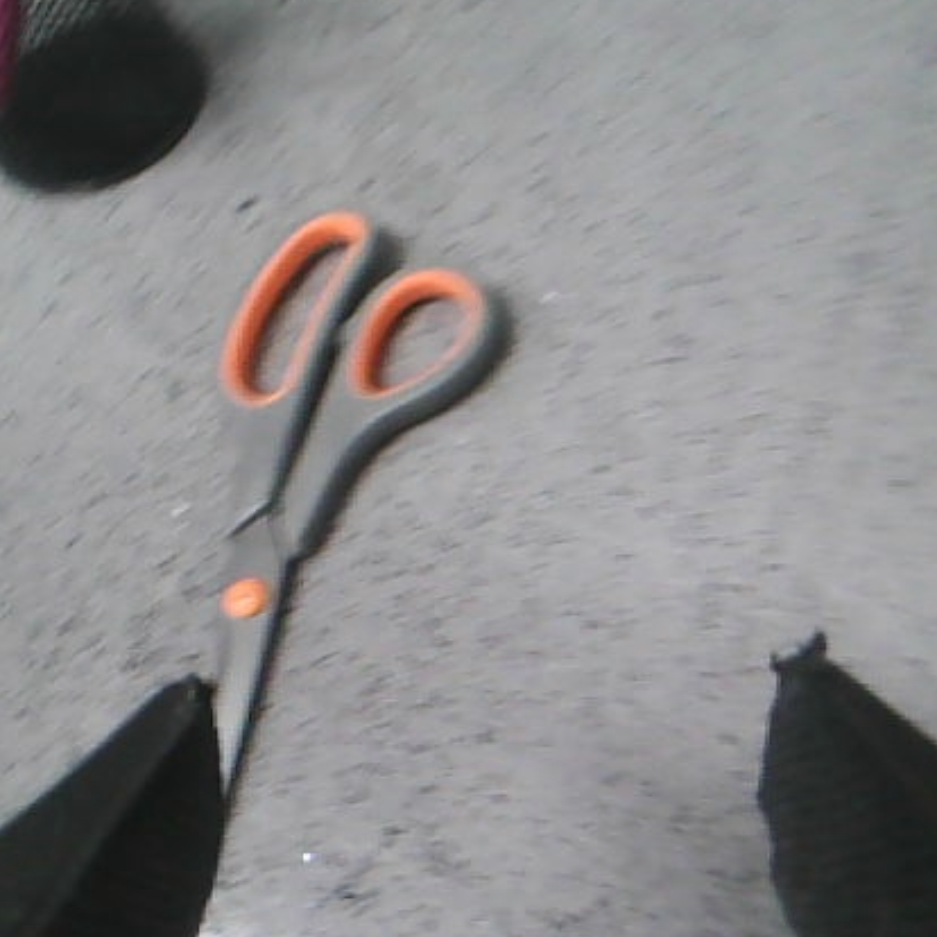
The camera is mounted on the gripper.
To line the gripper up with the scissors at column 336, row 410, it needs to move 4 cm left.
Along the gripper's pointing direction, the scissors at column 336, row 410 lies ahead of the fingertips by 18 cm.
